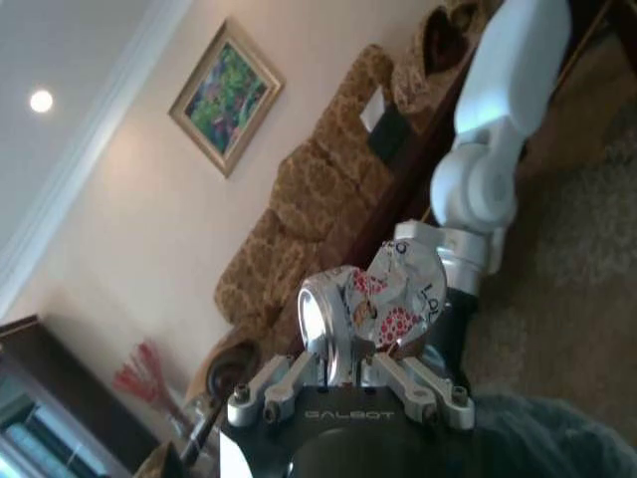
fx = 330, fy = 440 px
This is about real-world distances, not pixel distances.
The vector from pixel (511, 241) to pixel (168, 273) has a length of 2.55 m.
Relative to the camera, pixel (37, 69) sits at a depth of 2.15 m.
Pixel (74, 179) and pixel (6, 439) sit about 1.61 m from each other.
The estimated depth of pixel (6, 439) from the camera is 2.54 m.
